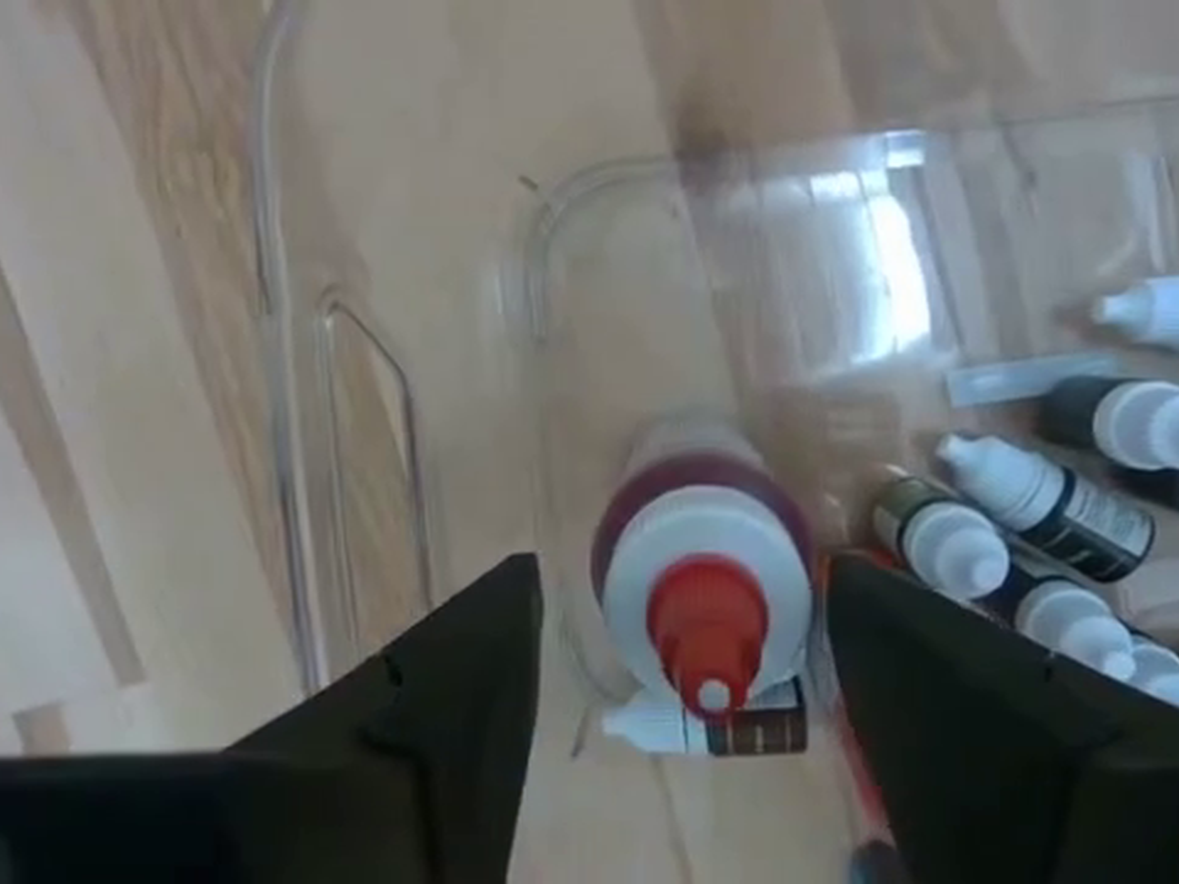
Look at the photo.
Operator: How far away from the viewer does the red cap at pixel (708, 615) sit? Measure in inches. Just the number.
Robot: 3.7
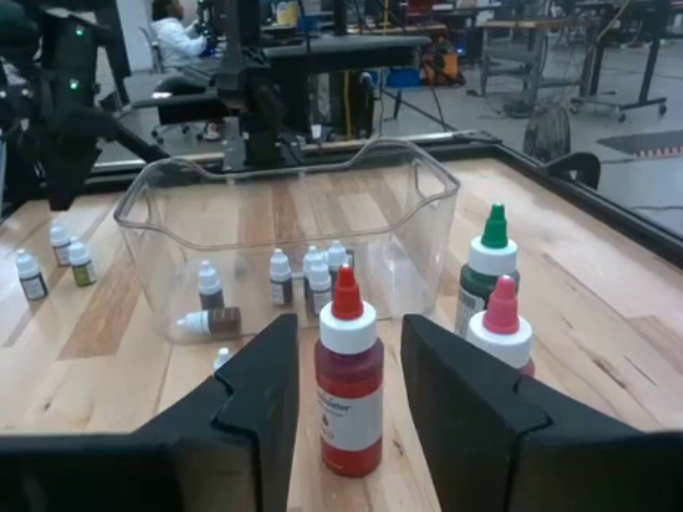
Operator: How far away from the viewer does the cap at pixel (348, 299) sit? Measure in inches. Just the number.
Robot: 8.7
